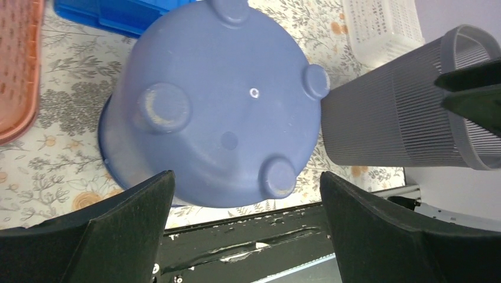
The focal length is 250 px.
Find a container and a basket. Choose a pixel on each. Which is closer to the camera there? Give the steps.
Container: at (211, 114), depth ~ 19.9 cm
Basket: at (381, 20), depth ~ 67.6 cm
Comparison: 19.9 < 67.6
Closer: container
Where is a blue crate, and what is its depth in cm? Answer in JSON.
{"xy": [124, 17], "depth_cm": 39.3}
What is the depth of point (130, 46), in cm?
42.9
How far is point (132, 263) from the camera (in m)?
0.098
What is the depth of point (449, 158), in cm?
40.9
